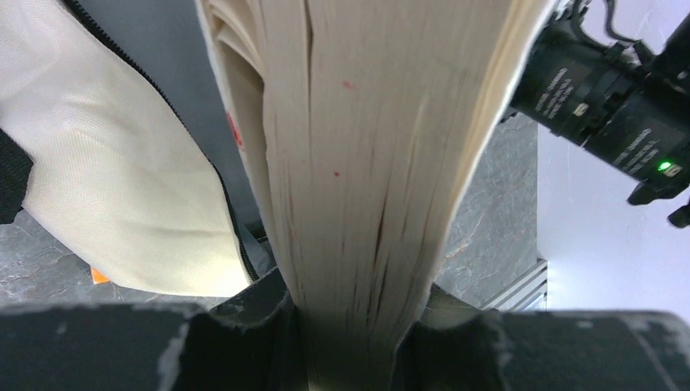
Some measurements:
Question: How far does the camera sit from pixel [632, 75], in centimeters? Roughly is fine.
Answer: Pixel [632, 75] sits about 20 centimeters away.

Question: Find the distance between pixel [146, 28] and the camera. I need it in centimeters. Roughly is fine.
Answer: 20 centimeters or so.

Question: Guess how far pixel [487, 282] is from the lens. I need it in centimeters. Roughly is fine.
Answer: 58 centimeters or so.

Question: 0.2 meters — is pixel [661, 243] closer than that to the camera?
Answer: No.

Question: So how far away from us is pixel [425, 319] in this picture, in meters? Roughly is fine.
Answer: 0.06 meters.

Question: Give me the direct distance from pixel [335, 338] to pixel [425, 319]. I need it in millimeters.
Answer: Roughly 24 millimeters in a straight line.

